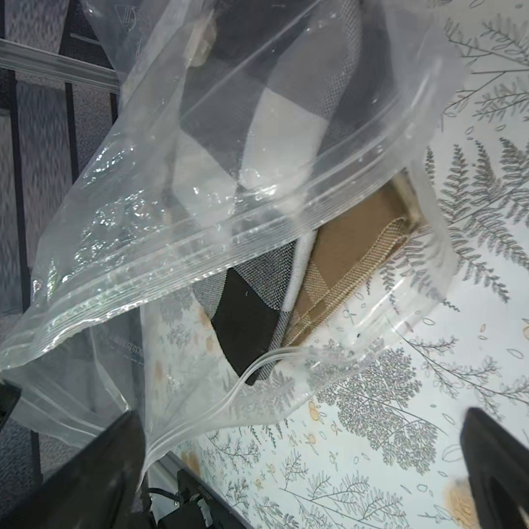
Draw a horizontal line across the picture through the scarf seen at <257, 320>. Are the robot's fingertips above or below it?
below

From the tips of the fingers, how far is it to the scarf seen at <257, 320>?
20.2cm

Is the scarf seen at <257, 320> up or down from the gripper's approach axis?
down

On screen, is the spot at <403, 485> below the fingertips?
yes

